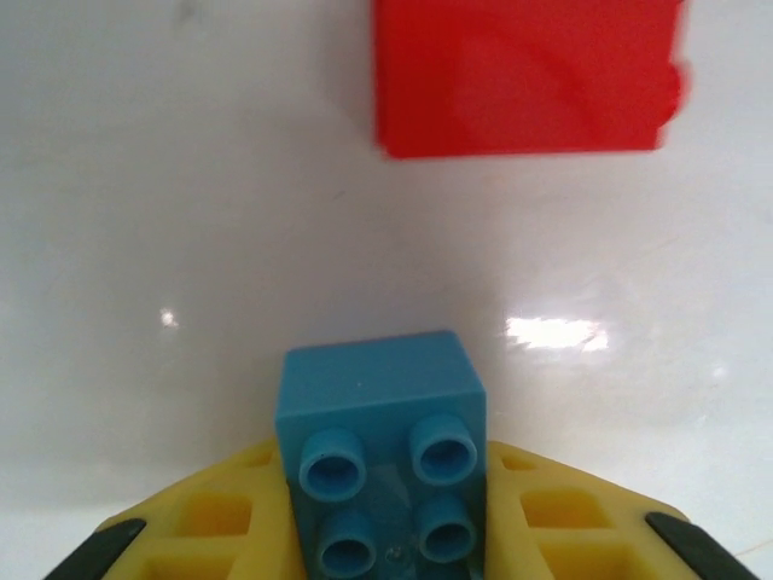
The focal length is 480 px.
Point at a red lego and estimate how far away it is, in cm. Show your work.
Location: (526, 73)
Endpoints: (375, 79), (686, 79)
Apparent size = 686 - 375 = 311 px
Real size ~ 4.2 cm
Distance = focal length * real size / apparent size = 480 * 4.2 / 311 = 6.5 cm
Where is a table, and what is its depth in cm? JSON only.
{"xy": [181, 242], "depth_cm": 7.7}
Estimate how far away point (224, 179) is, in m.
0.074
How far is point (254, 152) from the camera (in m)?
0.073
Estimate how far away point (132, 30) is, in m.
0.066
